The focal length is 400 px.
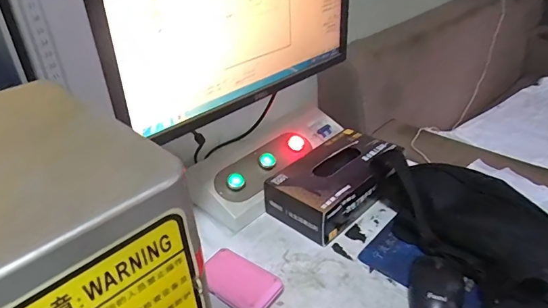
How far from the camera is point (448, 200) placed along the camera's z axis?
566 millimetres

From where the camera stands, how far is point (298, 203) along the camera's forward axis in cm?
59.9

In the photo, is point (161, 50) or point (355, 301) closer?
point (161, 50)

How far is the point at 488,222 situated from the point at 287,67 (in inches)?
13.47

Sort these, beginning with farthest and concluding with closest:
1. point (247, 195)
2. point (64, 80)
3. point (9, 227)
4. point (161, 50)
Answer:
point (247, 195) > point (161, 50) > point (64, 80) > point (9, 227)

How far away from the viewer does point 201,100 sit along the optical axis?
0.544 meters

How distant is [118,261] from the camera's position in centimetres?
10.5

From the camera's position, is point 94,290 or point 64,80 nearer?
point 94,290

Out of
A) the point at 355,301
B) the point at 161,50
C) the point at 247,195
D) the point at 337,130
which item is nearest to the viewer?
the point at 161,50

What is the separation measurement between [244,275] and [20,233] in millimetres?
458

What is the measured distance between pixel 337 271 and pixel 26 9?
0.473 meters

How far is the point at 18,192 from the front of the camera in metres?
0.112

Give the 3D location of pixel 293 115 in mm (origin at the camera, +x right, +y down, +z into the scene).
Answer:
(39, -78, 808)

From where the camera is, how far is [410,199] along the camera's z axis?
1.903 ft

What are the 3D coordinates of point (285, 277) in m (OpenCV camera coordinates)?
(0.015, 0.168, 0.561)

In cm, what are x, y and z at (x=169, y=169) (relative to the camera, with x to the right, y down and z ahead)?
(-3.0, 0.4, 11.3)

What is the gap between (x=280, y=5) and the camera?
56.2 centimetres

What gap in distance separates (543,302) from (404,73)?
0.939 m

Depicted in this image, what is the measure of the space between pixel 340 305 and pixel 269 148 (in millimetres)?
294

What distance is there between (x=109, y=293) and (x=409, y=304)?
480mm

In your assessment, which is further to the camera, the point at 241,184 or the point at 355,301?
the point at 241,184

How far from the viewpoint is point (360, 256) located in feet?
1.920

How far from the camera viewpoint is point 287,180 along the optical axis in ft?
2.064
